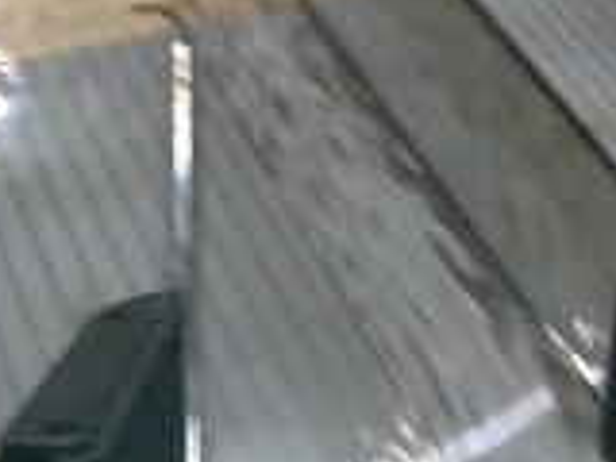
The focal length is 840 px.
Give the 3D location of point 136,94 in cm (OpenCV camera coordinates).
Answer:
(-6.0, -4.7, 29.9)

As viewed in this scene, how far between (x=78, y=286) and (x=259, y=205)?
6.4cm

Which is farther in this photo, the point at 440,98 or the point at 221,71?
the point at 221,71

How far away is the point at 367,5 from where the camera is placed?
0.947 feet

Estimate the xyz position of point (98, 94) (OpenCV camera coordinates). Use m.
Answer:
(-0.073, -0.047, 0.296)

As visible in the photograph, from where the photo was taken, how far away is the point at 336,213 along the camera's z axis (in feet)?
0.815

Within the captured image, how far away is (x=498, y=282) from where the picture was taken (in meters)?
0.185

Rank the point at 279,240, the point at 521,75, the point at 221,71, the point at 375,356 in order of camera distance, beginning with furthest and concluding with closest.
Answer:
the point at 221,71, the point at 279,240, the point at 375,356, the point at 521,75

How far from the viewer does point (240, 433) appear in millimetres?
228

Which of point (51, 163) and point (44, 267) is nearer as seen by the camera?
point (44, 267)

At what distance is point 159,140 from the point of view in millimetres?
288

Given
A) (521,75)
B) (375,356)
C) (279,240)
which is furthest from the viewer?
(279,240)

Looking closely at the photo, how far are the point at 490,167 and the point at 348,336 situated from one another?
6.6 centimetres

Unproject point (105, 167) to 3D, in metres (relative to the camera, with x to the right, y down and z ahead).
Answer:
(-0.066, -0.020, 0.278)

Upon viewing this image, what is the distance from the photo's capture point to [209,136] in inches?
11.49

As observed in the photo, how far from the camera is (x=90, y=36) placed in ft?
1.022

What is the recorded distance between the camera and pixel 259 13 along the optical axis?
257mm

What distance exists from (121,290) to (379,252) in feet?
0.258

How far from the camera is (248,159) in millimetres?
288

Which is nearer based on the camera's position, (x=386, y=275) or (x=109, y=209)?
(x=386, y=275)

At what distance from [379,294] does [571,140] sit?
0.067m

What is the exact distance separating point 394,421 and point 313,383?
1.02 inches

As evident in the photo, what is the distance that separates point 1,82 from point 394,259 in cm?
15.6
